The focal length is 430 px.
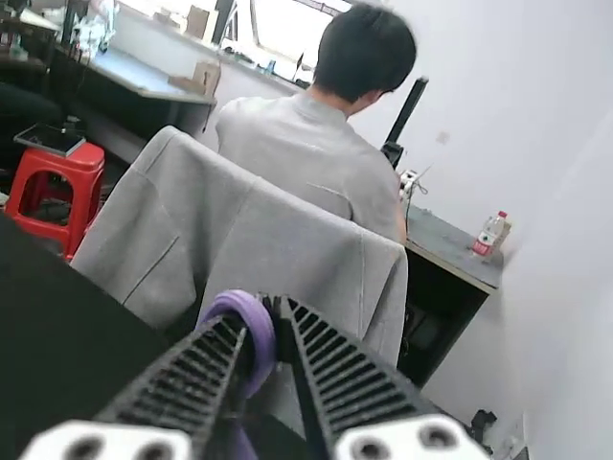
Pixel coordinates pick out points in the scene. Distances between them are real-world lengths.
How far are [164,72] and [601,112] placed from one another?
7.193ft

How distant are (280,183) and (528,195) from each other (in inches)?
48.20

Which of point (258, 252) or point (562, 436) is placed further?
point (562, 436)

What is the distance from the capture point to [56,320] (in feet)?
1.920

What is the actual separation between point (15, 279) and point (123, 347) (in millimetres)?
197

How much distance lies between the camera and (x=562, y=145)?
1.618 metres

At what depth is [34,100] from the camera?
6.051 feet

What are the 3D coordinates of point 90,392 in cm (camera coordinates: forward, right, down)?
(50.6, -24.4, 19.5)

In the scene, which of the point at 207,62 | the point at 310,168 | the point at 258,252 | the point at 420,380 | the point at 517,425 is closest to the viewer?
the point at 258,252

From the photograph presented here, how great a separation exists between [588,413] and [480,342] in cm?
57.6

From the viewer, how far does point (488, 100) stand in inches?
67.86

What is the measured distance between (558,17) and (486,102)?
0.370 meters

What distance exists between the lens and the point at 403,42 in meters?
0.895

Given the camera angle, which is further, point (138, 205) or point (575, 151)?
point (575, 151)

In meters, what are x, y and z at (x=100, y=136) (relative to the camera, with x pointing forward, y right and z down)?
(2.459, -1.131, -0.503)

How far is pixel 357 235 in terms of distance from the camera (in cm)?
68.2

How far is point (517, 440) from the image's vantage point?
4.684 ft

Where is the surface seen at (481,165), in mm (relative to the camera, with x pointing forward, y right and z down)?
(1765, 742, -245)

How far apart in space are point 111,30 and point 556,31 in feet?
7.181

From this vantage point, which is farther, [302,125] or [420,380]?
[420,380]

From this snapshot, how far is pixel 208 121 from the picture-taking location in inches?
100.07

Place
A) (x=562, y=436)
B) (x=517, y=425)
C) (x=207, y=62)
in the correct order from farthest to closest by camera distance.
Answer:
(x=207, y=62)
(x=517, y=425)
(x=562, y=436)

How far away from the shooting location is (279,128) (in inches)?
36.53
